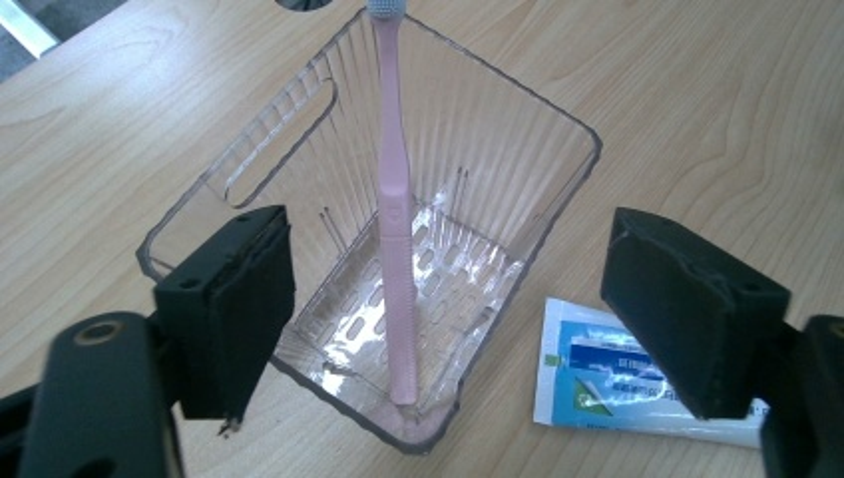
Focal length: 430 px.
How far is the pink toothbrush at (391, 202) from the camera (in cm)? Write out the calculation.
Physical span: about 1.2 cm
Endpoints: (378, 203), (410, 202)
Span in the image = sqrt((410 - 378)^2 + (203 - 202)^2) = 32 px
Distance from the camera = focal length * physical span / span in the image = 430 * 1.2 / 32 = 16.1 cm
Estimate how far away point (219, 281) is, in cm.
7.4
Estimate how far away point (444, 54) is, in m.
0.14
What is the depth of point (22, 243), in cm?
23.2
